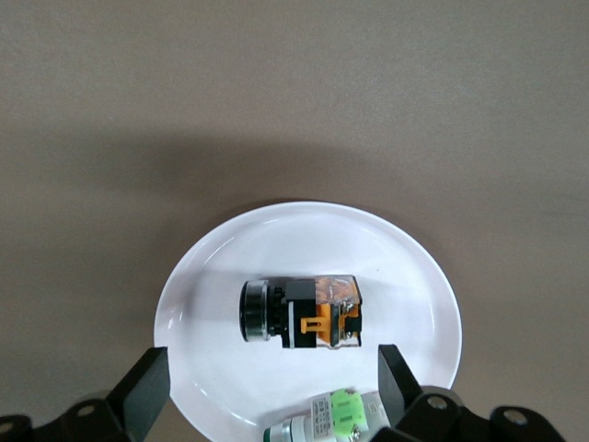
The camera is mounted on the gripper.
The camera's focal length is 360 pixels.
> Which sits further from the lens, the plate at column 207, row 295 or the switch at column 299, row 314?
In terms of distance to the camera, between the switch at column 299, row 314 and the plate at column 207, row 295 the larger belongs to the plate.
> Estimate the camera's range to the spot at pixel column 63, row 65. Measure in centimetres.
The spot at pixel column 63, row 65 is at a depth of 19.3 centimetres.
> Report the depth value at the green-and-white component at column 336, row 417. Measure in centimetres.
From where the picture was taken, the green-and-white component at column 336, row 417 is about 22.0 centimetres away.
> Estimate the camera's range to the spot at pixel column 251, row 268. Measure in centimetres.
From the lens, the spot at pixel column 251, row 268 is about 21.7 centimetres away.
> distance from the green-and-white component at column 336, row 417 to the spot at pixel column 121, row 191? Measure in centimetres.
Going straight from the green-and-white component at column 336, row 417 to the spot at pixel column 121, row 191 covers 19.0 centimetres.
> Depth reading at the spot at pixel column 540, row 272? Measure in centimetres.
The camera is separated from the spot at pixel column 540, row 272 by 21.8 centimetres.
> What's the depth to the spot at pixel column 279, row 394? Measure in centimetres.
The distance between the lens and the spot at pixel column 279, row 394 is 23.9 centimetres.
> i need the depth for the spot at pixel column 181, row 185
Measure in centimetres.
The scene depth at the spot at pixel column 181, row 185 is 20.9 centimetres.
